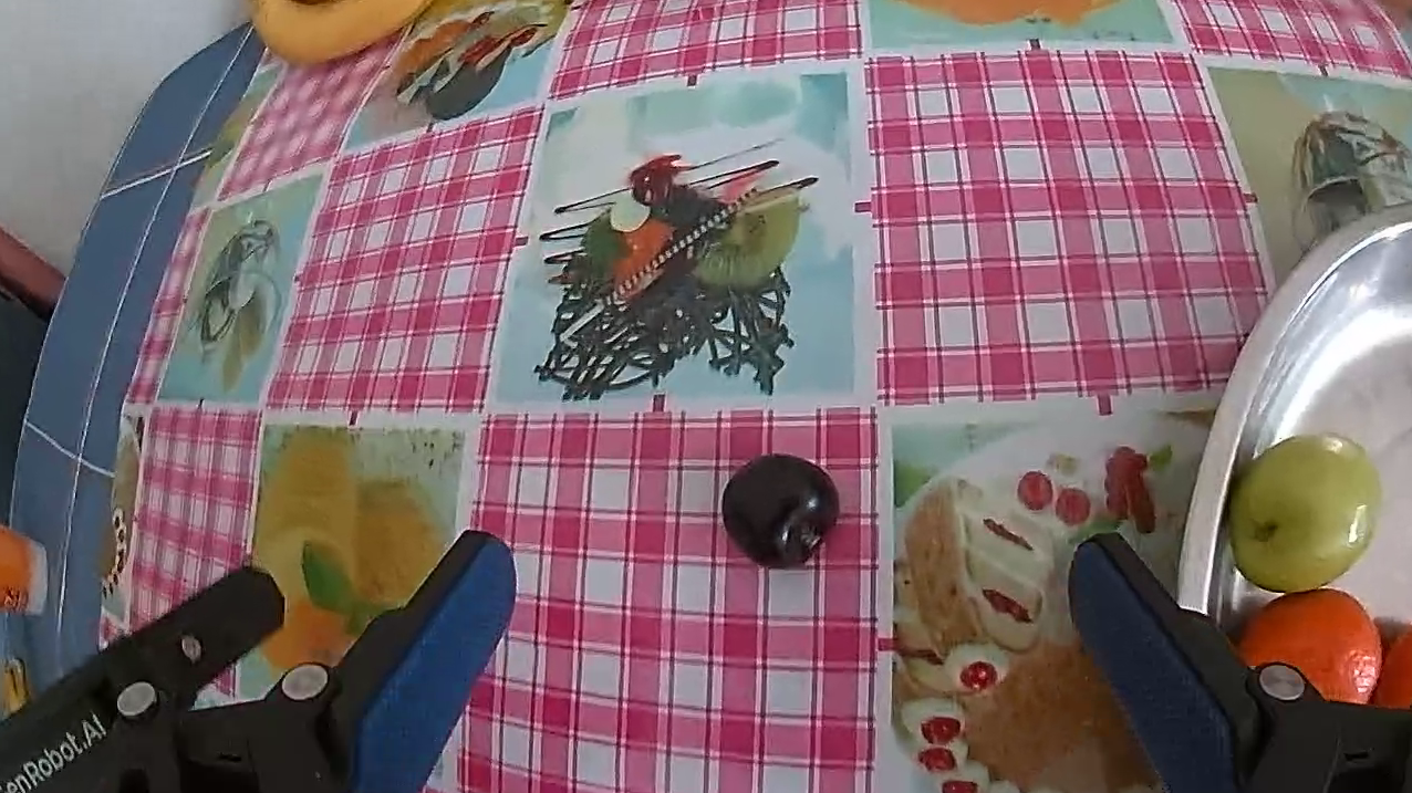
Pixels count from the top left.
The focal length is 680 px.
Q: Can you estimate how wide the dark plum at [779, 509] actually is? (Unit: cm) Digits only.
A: 2.7
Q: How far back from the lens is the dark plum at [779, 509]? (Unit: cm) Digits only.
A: 15.2
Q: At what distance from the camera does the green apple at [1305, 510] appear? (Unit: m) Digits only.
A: 0.112
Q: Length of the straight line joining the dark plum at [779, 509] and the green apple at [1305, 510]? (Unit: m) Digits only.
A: 0.120
